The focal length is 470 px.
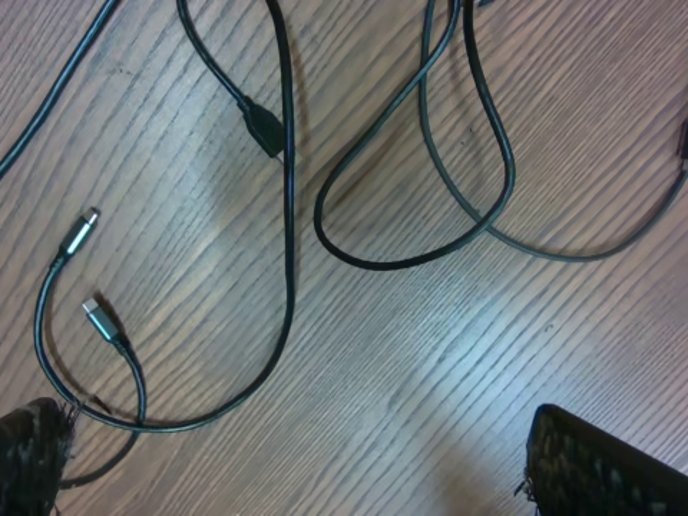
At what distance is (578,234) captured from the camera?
31.1cm

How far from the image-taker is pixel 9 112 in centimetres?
24.5

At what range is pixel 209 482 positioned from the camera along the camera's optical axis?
1.067 ft

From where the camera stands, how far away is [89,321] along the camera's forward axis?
28.3cm

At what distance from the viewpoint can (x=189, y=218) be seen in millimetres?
275

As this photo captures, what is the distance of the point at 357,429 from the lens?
1.079 feet

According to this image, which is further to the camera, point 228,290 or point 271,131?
point 228,290

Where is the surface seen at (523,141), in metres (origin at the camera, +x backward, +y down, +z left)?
(-0.290, -0.071, -0.108)

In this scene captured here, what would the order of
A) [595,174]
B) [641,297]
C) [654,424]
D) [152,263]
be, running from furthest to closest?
[654,424] → [641,297] → [595,174] → [152,263]

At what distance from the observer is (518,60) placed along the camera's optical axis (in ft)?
0.908

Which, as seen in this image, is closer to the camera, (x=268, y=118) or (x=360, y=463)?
(x=268, y=118)

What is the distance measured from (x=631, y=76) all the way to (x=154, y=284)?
315 millimetres

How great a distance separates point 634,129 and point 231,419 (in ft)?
1.042

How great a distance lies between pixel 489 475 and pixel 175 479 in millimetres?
230

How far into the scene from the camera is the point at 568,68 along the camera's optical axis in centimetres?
28.2

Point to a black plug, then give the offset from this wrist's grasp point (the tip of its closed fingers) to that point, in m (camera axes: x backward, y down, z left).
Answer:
(264, 129), offset (-0.168, -0.108, 0.037)

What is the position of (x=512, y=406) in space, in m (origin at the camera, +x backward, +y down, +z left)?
(-0.340, 0.105, -0.119)

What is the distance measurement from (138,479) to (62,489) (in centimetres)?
5.3
